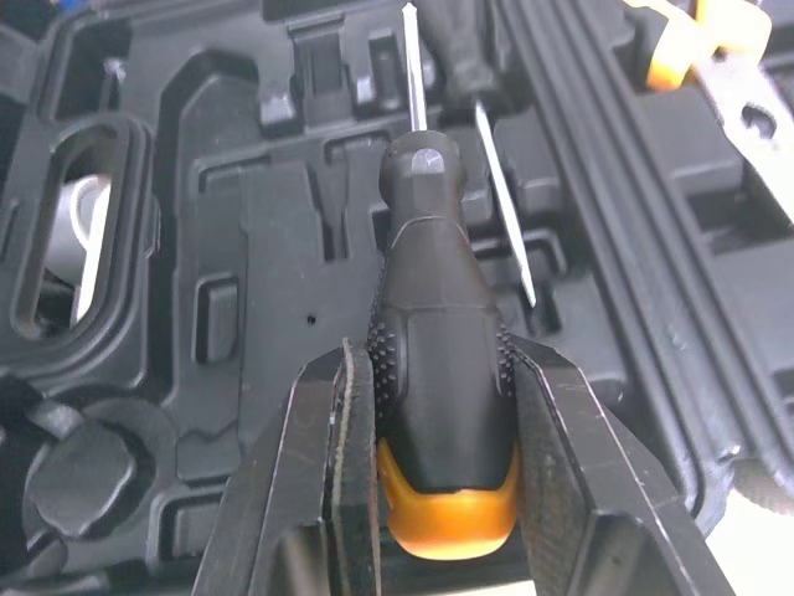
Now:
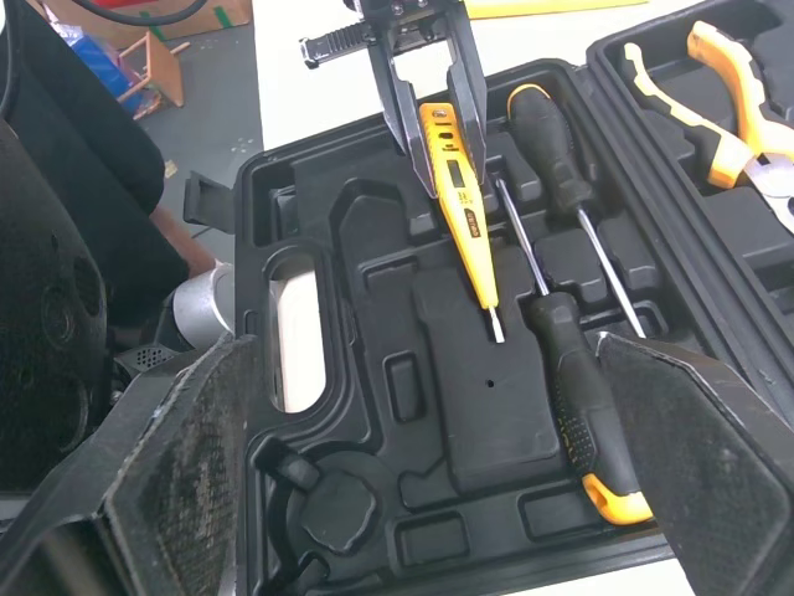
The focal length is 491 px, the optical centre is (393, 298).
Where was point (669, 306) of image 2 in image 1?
[569, 235]
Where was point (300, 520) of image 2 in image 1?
[30, 488]
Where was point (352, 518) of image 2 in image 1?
[102, 489]
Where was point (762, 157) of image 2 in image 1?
[718, 52]
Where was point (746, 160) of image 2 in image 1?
[697, 54]
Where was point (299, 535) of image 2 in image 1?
[31, 507]
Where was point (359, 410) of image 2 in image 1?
[136, 343]
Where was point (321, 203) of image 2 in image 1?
[156, 74]
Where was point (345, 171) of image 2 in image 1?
[195, 38]
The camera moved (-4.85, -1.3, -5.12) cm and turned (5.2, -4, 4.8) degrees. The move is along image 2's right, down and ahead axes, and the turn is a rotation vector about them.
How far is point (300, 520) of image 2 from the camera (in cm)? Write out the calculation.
Match in image 1: (30, 488)
Lens distortion: small
Corrected for the turn = (30, 488) rotated by (-5.2, 4, -4.8) degrees = (85, 559)
Shift in x = 85 - 300 = -215 px
Pixels from centre = 85 - 393 = -308 px
Depth = (focal length × move right - pixels from centre × move ahead) / shift = (491 × (-4.85) - (-308) × (-5.12)) / (-215) = (-2381.35 - 1576.96) / (-215) = -3958.31 / (-215) = 18.4 cm
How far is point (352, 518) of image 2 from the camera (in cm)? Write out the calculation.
Match in image 1: (102, 489)
Lens distortion: small
Corrected for the turn = (102, 489) rotated by (-5.2, 4, -4.8) degrees = (154, 557)
Shift in x = 154 - 352 = -198 px
Pixels from centre = 154 - 393 = -239 px
Depth = (focal length × move right - pixels from centre × move ahead) / shift = (491 × (-4.85) - (-239) × (-5.12)) / (-198) = (-2381.35 - 1223.68) / (-198) = -3605.03 / (-198) = 18.2 cm
